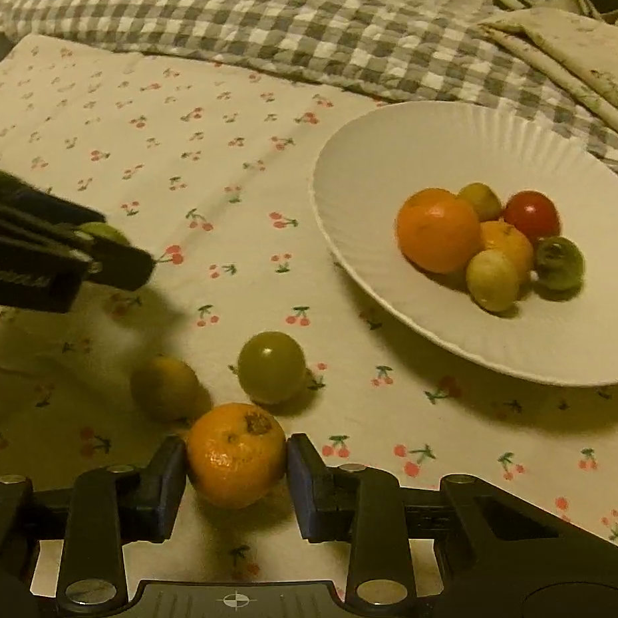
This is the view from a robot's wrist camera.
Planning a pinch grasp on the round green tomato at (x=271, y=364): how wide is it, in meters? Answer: ~0.026 m.
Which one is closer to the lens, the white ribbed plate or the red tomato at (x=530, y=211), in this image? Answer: The white ribbed plate.
